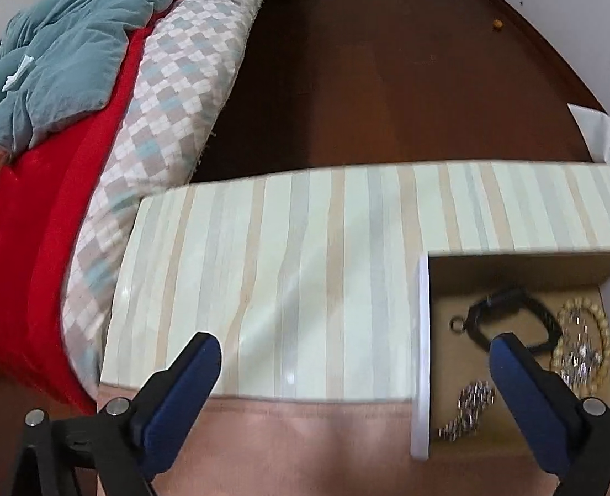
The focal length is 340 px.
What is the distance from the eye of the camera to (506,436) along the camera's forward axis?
186 mm

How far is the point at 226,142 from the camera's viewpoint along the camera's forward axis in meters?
1.055

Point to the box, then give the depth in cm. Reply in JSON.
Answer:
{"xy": [425, 332], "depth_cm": 17.2}

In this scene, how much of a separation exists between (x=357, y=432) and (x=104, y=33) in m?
0.693

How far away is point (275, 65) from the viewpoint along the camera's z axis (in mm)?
1227

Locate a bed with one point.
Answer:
(47,149)

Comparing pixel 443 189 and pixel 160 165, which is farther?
pixel 160 165

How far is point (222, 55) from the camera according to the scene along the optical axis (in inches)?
20.55

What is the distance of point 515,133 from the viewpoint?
0.849 metres

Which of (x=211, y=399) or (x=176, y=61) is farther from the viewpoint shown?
(x=176, y=61)

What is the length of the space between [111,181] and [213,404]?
0.282 metres

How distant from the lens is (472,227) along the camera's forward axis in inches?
10.55

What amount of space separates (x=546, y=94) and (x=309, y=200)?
115.5 cm

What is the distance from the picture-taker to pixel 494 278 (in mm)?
211

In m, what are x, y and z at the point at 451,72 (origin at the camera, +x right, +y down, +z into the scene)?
(0.517, -0.644, 1.029)

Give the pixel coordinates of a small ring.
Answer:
[457, 324]

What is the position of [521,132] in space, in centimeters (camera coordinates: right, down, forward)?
(66.1, -35.9, 84.7)

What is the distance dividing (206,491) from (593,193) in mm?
455

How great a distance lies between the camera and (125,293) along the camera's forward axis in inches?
12.33

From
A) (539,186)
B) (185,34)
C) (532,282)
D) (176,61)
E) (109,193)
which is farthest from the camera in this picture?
(185,34)
